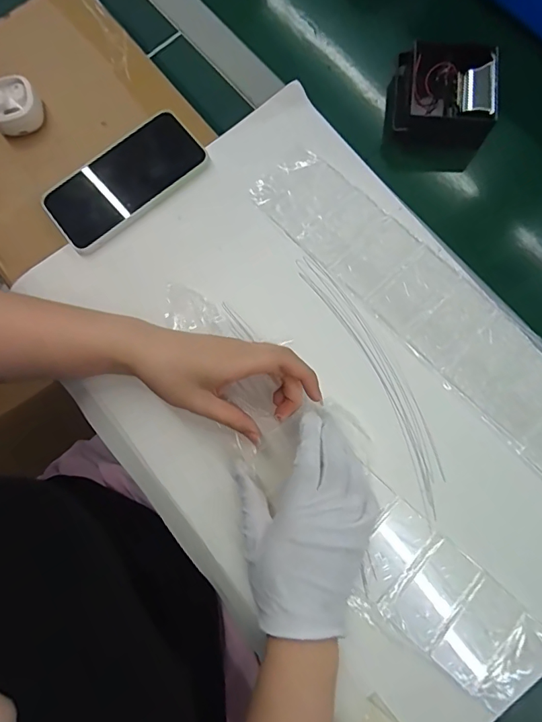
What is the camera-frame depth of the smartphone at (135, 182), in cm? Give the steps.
Edge pixels: (58, 230), (191, 133)
True size parallel to the image plane ≈ 15.7 cm
Size in pixels = √((191 - 58)² + (230 - 133)²) = 165 px
Focal length ≈ 440 px
Distance from the camera = focal length · true size / size in pixels = 440 · 15.7 / 165 = 41.9 cm
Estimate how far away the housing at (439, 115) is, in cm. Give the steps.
Edge pixels: (439, 43), (439, 171)
True size parallel to the image plane ≈ 13.2 cm
Size in pixels = 171 - 43 = 128 px
Distance from the camera = focal length · true size / size in pixels = 440 · 13.2 / 128 = 45.4 cm
